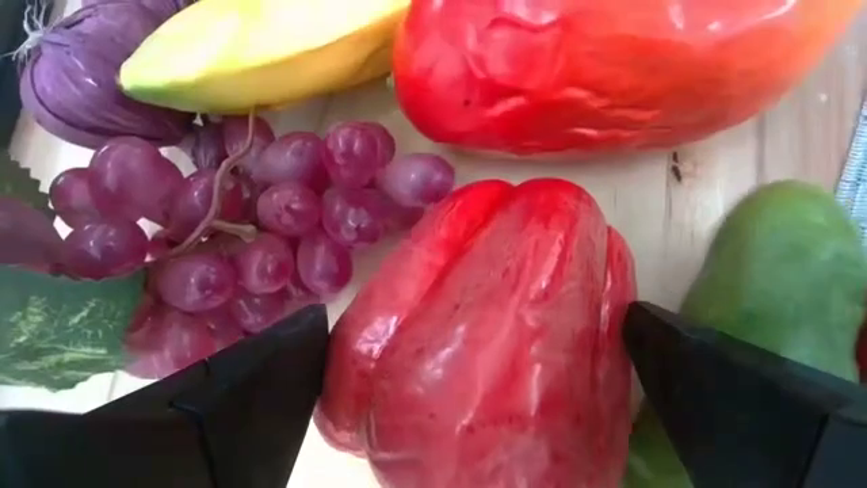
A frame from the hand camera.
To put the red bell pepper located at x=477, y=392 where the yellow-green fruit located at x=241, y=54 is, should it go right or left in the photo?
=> left
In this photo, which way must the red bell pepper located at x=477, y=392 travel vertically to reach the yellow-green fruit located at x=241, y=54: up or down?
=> up
